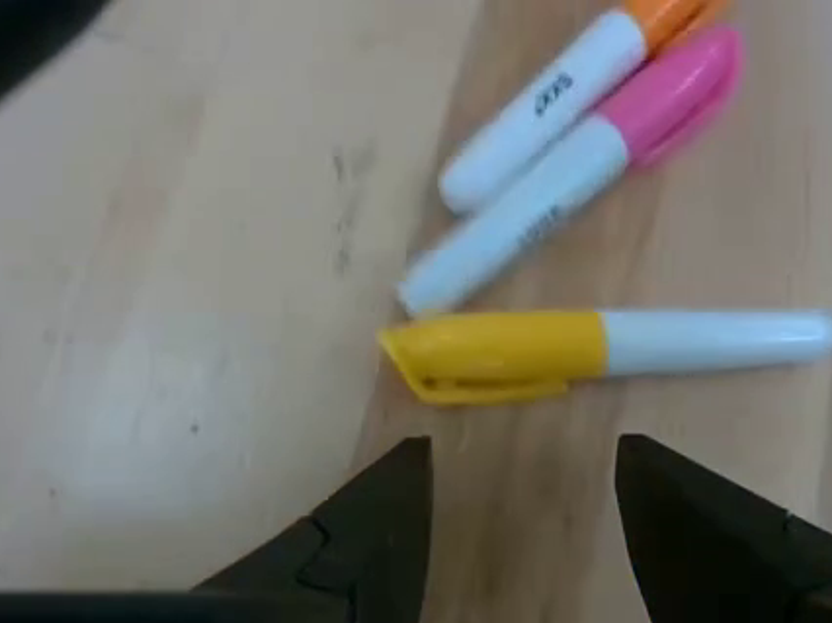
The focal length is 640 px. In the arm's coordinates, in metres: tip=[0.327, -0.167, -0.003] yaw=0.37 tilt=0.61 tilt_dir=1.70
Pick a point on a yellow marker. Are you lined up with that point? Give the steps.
Yellow marker: at (493, 358)
Spot straight below the gripper: (523, 469)
Gap right in the picture: about -0.008 m
Gap up in the picture: about 0.017 m
Picture right, in the arm's axes = (cos(yaw), sin(yaw)) = (cos(0.37), sin(0.37)) = (0.932, 0.362)
Picture up, in the arm's axes = (-sin(yaw), cos(yaw)) = (-0.362, 0.932)
Move = gap right * picture right + gap up * picture up = -0.008 * (0.932, 0.362) + 0.017 * (-0.362, 0.932) = (-0.014, 0.013) m
Target = tip + move = (0.327, -0.167) + (-0.014, 0.013) = (0.313, -0.154) m
Length of the move = sqrt((-0.014)^2 + 0.013^2) = 0.019 m
Lined up (within 0.02 m)? 0.019 < 0.02, so yes
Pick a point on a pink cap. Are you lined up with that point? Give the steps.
Pink cap: at (661, 108)
Spot straight below the gripper: (523, 469)
Gap right in the picture: about 0.025 m
Gap up in the picture: about 0.067 m
Picture right, in the arm's axes = (cos(yaw), sin(yaw)) = (cos(0.37), sin(0.37)) = (0.932, 0.362)
Picture up, in the arm's axes = (-sin(yaw), cos(yaw)) = (-0.362, 0.932)
Move = gap right * picture right + gap up * picture up = 0.025 * (0.932, 0.362) + 0.067 * (-0.362, 0.932) = (-0.001, 0.071) m
Target = tip + move = (0.327, -0.167) + (-0.001, 0.071) = (0.326, -0.096) m
Length of the move = sqrt((-0.001)^2 + 0.071^2) = 0.071 m
Lined up (within 0.02 m)? 0.071 >= 0.02, so no
